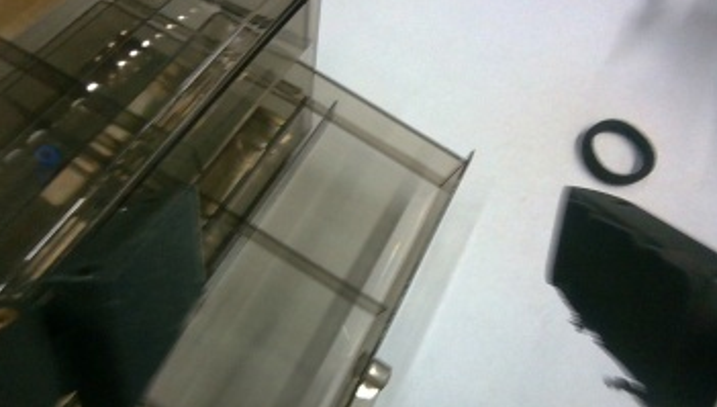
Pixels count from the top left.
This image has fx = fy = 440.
Operator: What depth would a depth sensor at the camera report for the point at <509, 369>? [centimetres]
Robot: 21.9
Operator: Distance of the point at <468, 15> from camera < 20 cm? (Y/N)
Robot: N.
Operator: From where this photo was taken, how far away is the point at <642, 303>? [centimetres]
Robot: 7.5
Operator: How far away from the viewer does the point at <123, 311> sit? [centimetres]
Robot: 6.5
Operator: Is the point at <479, 119> more in the foreground than the point at <117, 334>? (Y/N)
Robot: N.
Operator: Find the distance between the point at <440, 166> and the point at <642, 303>. [centimetres]
Robot: 19.0
